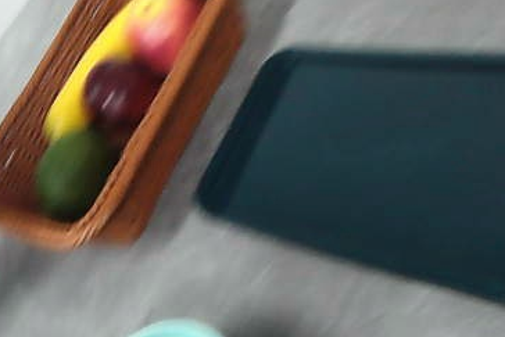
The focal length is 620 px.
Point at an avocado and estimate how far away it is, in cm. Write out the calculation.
Location: (76, 164)
Edge pixels: (48, 213), (95, 132)
Size in pixels = √((95 − 48)² + (213 − 132)²) = 94 px
True size ≈ 7.5 cm
Depth = focal length × true size / size in pixels = 620 × 7.5 / 94 = 49.5 cm
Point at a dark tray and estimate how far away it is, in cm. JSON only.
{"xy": [440, 168], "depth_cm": 38.7}
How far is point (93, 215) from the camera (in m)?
0.437
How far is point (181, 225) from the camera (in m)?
0.484
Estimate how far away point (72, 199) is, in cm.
48.1
